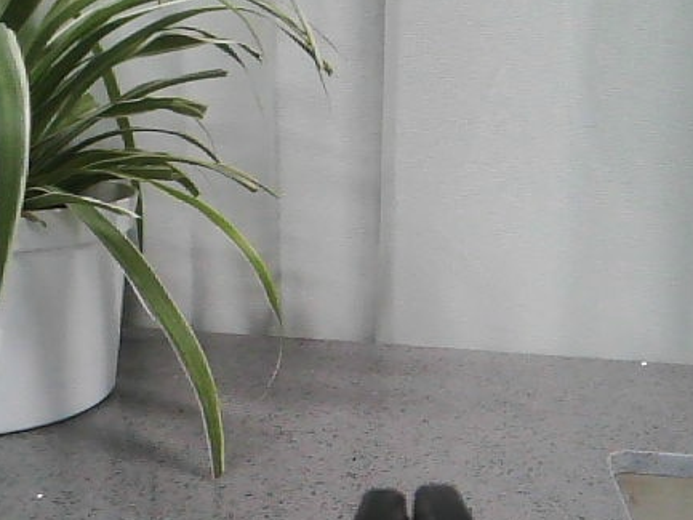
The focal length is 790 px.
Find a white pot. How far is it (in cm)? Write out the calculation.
Position in the image: (15, 320)
Edge pixels: (20, 226), (20, 431)
Span in pixels = 431 - 226 = 205 px
True span ≈ 12.1 cm
Distance from the camera = focal length × true span / span in pixels = 790 × 12.1 / 205 = 46.6 cm
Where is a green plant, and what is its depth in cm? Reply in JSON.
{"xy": [61, 88], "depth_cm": 47.4}
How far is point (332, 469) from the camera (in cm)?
44.5
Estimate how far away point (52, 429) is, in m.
0.476
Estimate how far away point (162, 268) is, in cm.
66.9
